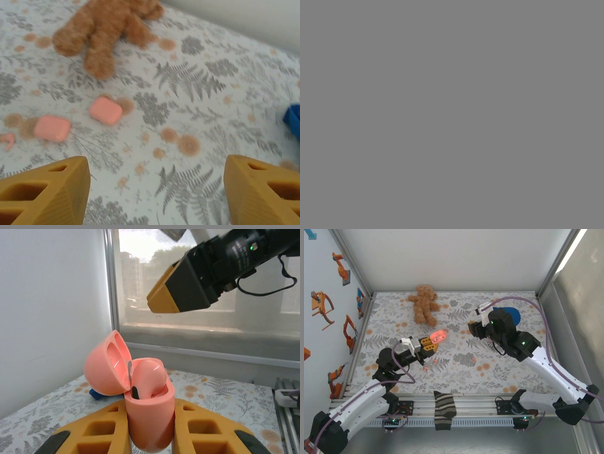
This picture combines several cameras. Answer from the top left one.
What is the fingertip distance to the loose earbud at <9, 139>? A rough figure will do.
425 mm
